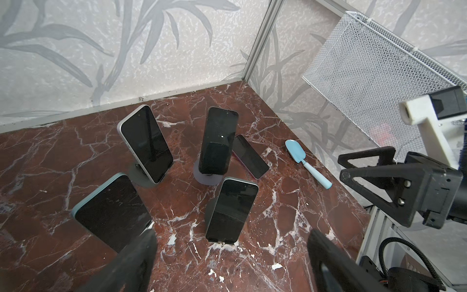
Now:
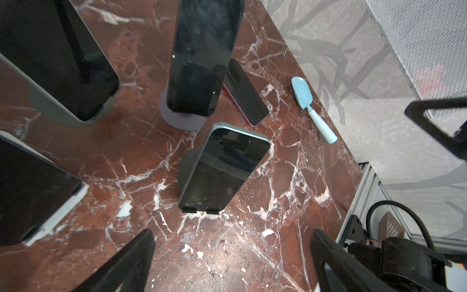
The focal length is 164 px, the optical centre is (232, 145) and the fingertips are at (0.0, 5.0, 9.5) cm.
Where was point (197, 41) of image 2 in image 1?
[216, 128]
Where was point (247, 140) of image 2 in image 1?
[243, 186]
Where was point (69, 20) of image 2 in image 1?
[151, 128]
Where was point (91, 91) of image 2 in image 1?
[156, 166]
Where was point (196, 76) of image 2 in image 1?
[215, 150]
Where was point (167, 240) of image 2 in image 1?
[198, 264]
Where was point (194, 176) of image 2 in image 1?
[214, 215]
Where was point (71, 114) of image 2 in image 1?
[151, 178]
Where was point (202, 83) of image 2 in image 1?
[219, 153]
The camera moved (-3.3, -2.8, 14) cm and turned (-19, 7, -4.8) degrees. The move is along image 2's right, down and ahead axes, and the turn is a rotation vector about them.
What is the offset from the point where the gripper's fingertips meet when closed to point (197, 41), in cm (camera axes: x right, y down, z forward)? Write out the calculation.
In image 1: (216, 128)
Lens distortion: small, but non-square pixels can throw off triangulation
Depth by eye: about 19.2 cm
Right of the camera: about -4.1 cm
Down from the camera: about -11.4 cm
Offset = (right, down, depth) - fingertips = (-4.1, -11.4, 19.2) - (0.0, 5.0, 9.5) = (-4.1, -16.4, 9.7) cm
Between the fingers? no
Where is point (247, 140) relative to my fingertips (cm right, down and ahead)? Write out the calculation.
In image 1: (243, 186)
Lens distortion: small
Corrected for the turn = (243, 186) rotated by (19, -7, 4.8) degrees = (222, 131)
Parallax in x = 222 - 247 = -25 px
Pixels from centre = 222 - 232 = -10 px
Depth = (focal length * move right - pixels from centre * move ahead) / parallax = (164 * (-3.3) - (-10) * 14) / (-25) = (-541.2 - (-140)) / (-25) = -401.2 / (-25) = 16.0 cm
Right of the camera = (x - centre x) * depth / focal length = (247 - 232) * 16.0 / 164 = 1.5 cm
Down from the camera = (y - centre y) * depth / focal length = (140 - 145) * 16.0 / 164 = -0.5 cm
Offset = (right, down, depth) - fingertips = (1.5, -0.5, 16.0) - (0.0, 5.0, 9.5) = (1.5, -5.5, 6.5) cm
Between the fingers? no
